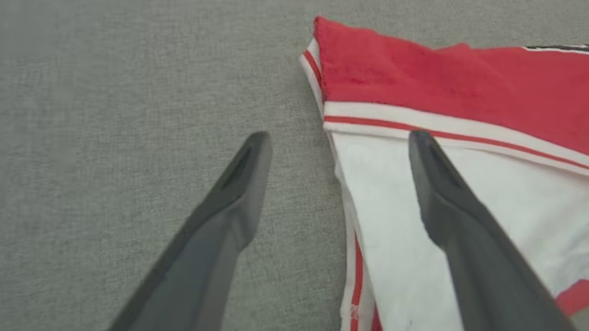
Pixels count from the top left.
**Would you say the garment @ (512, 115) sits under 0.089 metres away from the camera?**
no

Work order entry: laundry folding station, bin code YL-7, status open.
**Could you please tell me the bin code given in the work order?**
The bin code is YL-7.

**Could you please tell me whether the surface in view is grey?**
Yes, the surface is grey.

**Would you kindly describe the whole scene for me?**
A red and white piece of fabric with striped trim lies on a grey, woven-looking surface. Two dark, blurry gripper fingers reach in from the bottom of the picture. The fabric is on the right, while the left side of the surface is mostly bare.

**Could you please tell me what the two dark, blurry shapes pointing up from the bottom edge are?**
They appear to be the fingers of the gripper that carries the camera.

